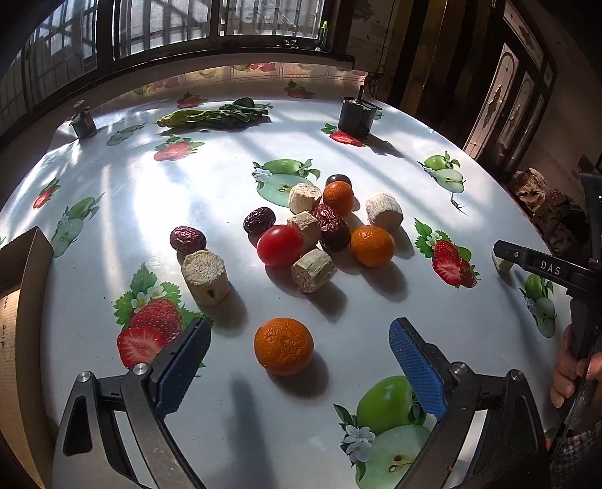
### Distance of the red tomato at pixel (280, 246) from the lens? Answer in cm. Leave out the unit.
15.7

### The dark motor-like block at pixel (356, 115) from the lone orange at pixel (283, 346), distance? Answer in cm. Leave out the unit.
35.9

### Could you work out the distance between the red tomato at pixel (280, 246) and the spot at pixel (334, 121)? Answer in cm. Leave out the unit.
34.3

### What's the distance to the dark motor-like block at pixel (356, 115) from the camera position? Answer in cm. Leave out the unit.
32.2

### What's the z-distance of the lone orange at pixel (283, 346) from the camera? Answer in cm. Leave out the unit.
11.3

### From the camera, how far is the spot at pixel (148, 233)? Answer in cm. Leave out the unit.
17.5

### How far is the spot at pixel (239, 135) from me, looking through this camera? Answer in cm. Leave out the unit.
30.1

